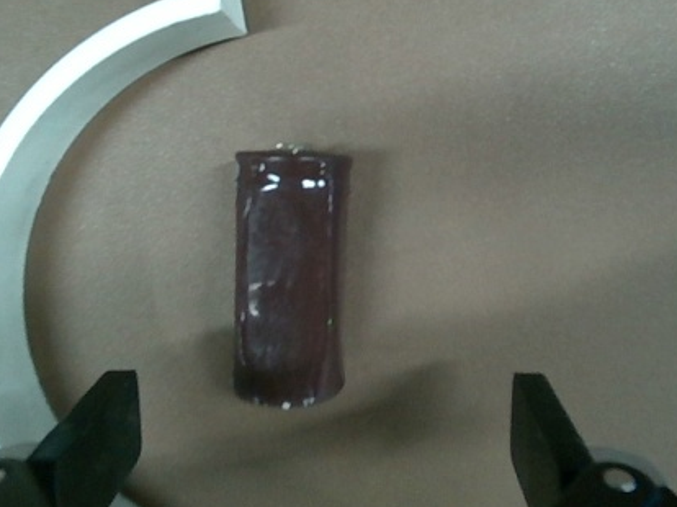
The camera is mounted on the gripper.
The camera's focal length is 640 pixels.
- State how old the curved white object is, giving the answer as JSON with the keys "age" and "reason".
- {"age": null, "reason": "The photo doesn't show how old the curved white object is."}
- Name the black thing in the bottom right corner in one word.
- Gripper
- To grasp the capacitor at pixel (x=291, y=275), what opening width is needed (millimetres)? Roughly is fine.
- 26 millimeters.
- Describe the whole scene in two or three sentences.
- A dark brown, glossy cylindrical object lies upright in the view on a plain brown surface. A curved white piece arcs along the left side, and two black gripper fingers reach in from the bottom corners. Soft shadows fall across the surface.
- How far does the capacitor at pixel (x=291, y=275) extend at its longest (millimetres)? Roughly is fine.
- 64 millimeters.
